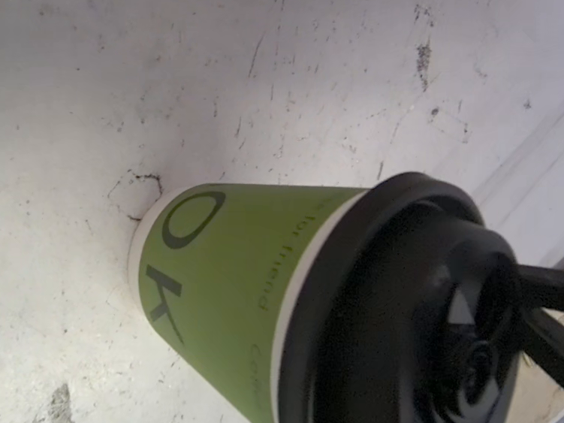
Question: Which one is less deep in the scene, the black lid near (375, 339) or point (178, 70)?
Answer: black lid near (375, 339)

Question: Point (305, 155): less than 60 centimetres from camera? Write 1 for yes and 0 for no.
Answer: 1

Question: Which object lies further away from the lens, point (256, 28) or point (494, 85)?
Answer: point (494, 85)

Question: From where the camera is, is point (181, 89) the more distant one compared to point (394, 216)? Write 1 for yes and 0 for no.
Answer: 1

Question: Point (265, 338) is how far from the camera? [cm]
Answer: 13.3

